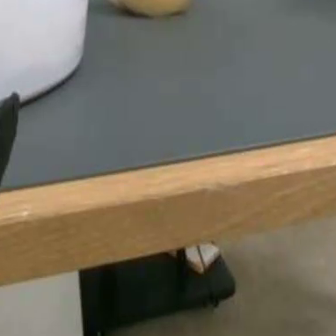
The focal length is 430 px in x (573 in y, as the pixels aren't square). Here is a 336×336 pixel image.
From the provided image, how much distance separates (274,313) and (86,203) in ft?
3.848

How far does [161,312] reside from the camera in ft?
3.913

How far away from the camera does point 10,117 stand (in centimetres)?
12.6

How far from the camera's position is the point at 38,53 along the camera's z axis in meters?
0.252

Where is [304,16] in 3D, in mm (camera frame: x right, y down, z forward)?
(142, -118, 438)

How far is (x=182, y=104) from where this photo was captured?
10.46 inches

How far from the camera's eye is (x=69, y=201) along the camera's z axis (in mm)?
195

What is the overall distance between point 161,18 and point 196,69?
121 mm

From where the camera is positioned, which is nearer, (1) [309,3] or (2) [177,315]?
(1) [309,3]

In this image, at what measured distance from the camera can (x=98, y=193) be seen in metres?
0.199

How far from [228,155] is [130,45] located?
6.38 inches

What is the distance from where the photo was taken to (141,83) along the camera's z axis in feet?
0.961

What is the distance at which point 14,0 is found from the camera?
0.223m

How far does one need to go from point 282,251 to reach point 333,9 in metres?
1.093

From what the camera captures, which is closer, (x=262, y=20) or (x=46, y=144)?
(x=46, y=144)

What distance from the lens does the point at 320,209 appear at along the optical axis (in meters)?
0.228

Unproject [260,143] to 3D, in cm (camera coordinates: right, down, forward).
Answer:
(4.9, -1.0, 23.0)

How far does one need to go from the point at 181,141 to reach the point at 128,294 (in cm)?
101.6

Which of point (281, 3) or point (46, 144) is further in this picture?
point (281, 3)

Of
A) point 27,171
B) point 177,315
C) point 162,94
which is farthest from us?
point 177,315

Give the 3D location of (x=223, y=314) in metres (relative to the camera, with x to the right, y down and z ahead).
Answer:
(0.159, 0.314, 1.268)

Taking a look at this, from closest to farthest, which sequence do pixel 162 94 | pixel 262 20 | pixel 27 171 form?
pixel 27 171
pixel 162 94
pixel 262 20

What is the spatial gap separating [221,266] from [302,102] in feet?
3.473
